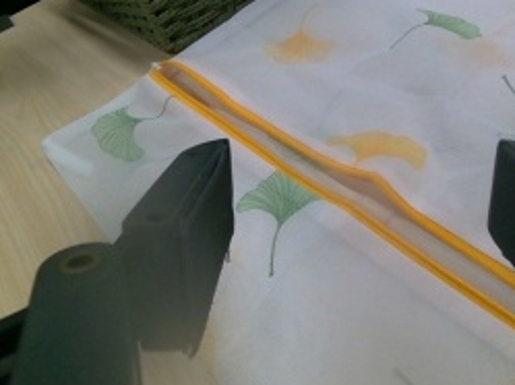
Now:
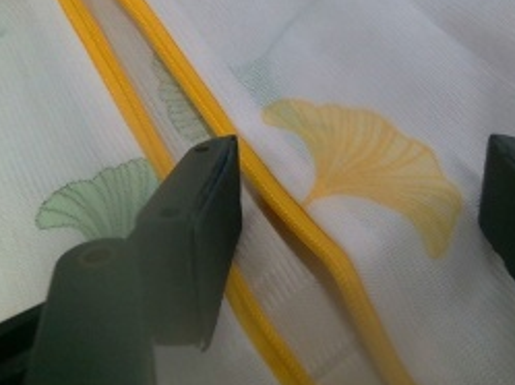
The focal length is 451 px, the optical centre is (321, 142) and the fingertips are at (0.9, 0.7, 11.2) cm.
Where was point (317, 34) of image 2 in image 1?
[341, 109]
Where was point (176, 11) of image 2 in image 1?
[272, 117]
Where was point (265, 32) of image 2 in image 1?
[317, 114]
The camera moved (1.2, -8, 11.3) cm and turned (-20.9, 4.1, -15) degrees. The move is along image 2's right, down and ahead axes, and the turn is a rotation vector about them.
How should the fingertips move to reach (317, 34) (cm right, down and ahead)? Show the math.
Match in image 1: (341, 109)
Lens distortion: small
With the camera's turn undone = (341, 109) rotated by (20.9, -4.1, 15) degrees = (341, -64)
Shift in y = -64 − 34 = -98 px
Pixels from centre = -64 − 142 = -206 px
Depth = (focal length × move down − pixels from centre × move ahead) ÷ shift = (451 × (-8) − (-206) × 11.3) ÷ (-98) = (-3608 − (-2327.8)) ÷ (-98) = -1280.2 ÷ (-98) = 13.1 cm
Right of the camera = (x − centre x) × depth ÷ focal length = (317 − 321) × 13.1 ÷ 451 = -0.1 cm
Down from the camera = (y − centre y) × depth ÷ focal length = (34 − 142) × 13.1 ÷ 451 = -3.1 cm
Offset = (right, down, depth) − fingertips = (-0.1, -3.1, 13.1) − (0.9, 0.7, 11.2) = (-1.0, -3.8, 1.9) cm
If I closed now, would that point be between the fingertips? no
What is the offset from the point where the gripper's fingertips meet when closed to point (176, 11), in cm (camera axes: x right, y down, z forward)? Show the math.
Match in image 1: (272, 117)
Lens distortion: small
With the camera's turn undone = (272, 117) rotated by (20.9, -4.1, 15) degrees = (265, -77)
Shift in x = 265 − 176 = 89 px
Pixels from centre = 265 − 321 = -56 px
Depth = (focal length × move right − pixels from centre × move ahead) ÷ shift = (451 × 1.2 − (-56) × 11.3) ÷ 89 = (541.2 − (-632.8)) ÷ 89 = 1174 ÷ 89 = 13.2 cm
Right of the camera = (x − centre x) × depth ÷ focal length = (176 − 321) × 13.2 ÷ 451 = -4.2 cm
Down from the camera = (y − centre y) × depth ÷ focal length = (11 − 142) × 13.2 ÷ 451 = -3.8 cm
Offset = (right, down, depth) − fingertips = (-4.2, -3.8, 13.2) − (0.9, 0.7, 11.2) = (-5.1, -4.5, 2.0) cm
If I closed now, would that point be between the fingertips? no
